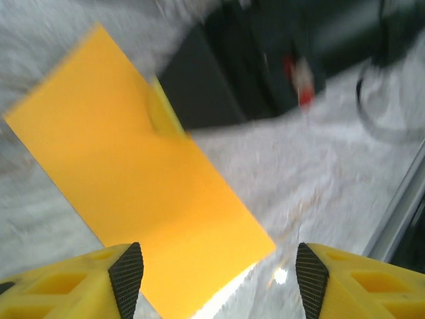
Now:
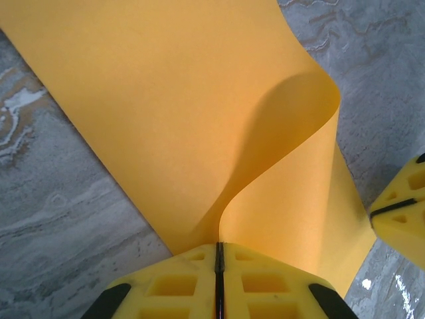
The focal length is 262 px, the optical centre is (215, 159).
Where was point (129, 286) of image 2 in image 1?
on the gripper
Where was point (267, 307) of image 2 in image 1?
on the gripper
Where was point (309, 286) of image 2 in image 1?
on the gripper
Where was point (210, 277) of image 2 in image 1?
on the gripper
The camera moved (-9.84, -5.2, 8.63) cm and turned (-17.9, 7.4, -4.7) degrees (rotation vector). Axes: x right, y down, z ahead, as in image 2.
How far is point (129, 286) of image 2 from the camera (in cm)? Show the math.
Same point in image 1: it moves with the camera, so can't triangulate
Depth: about 6.1 cm
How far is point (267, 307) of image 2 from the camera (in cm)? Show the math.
Same point in image 1: it moves with the camera, so can't triangulate
Depth: about 5.6 cm
